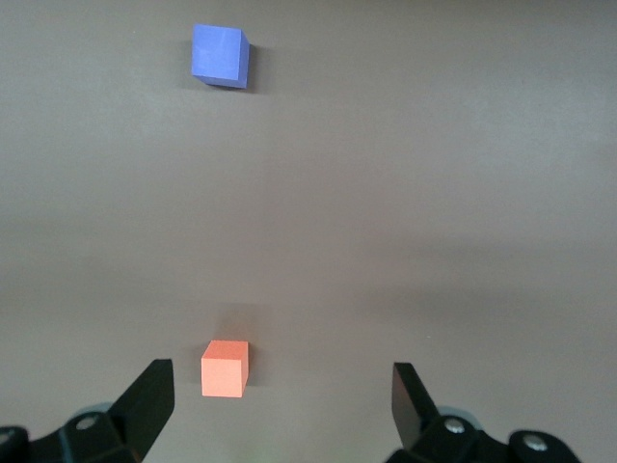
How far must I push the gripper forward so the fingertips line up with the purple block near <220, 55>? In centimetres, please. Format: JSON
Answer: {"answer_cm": 32.8}
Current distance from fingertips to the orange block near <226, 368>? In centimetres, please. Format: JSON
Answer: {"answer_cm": 42.9}
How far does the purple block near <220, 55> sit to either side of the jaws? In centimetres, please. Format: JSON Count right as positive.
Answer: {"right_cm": -9.9}
